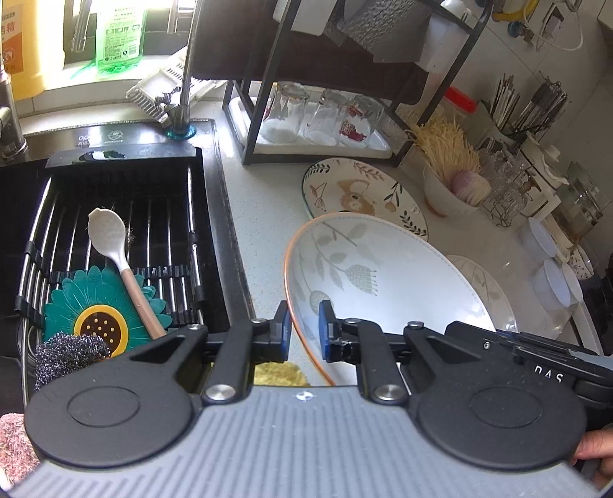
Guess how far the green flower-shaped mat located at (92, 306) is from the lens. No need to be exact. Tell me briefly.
Maybe 0.26 m.
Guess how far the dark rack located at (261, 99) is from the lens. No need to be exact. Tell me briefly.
Maybe 0.29 m.
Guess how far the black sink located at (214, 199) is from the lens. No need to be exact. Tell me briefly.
Maybe 0.32 m.
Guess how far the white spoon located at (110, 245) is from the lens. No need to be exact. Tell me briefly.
Maybe 0.30 m.
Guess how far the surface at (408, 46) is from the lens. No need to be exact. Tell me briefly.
Maybe 0.31 m.
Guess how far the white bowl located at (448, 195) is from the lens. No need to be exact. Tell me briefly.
Maybe 0.40 m.
